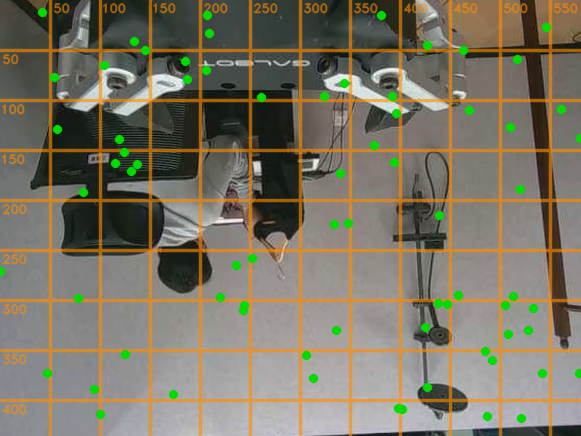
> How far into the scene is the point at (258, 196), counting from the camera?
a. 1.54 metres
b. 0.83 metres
a
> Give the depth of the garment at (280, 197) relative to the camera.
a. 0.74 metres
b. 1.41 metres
b
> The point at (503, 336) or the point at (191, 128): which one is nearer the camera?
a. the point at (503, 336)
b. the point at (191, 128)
b
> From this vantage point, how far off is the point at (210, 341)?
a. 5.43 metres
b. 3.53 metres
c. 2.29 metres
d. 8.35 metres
c
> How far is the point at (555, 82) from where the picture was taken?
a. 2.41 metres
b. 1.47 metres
a
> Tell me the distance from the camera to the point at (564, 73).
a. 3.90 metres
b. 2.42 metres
b
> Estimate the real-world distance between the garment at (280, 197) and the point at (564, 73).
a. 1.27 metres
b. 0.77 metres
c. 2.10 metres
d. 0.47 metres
c
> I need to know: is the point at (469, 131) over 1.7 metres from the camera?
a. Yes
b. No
a
